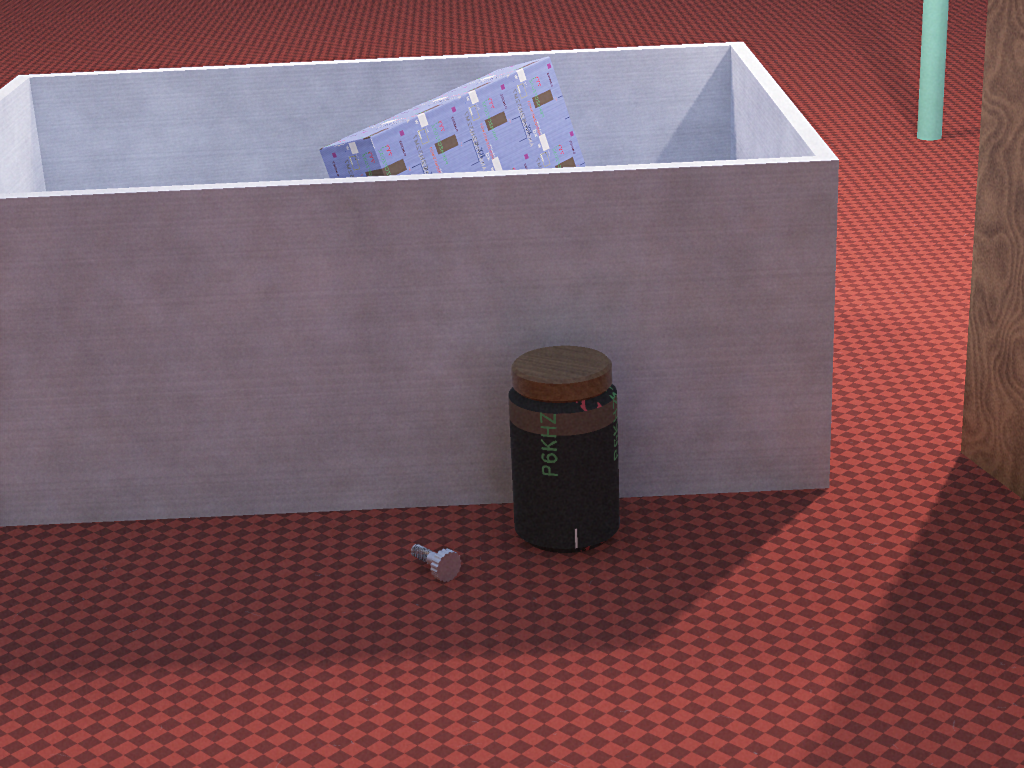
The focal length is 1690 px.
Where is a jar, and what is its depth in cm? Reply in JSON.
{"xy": [564, 448], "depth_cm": 100.5}
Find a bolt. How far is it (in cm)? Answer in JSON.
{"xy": [439, 562], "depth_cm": 100.0}
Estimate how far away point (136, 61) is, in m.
2.647
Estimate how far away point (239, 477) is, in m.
1.097
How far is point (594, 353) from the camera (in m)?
1.032
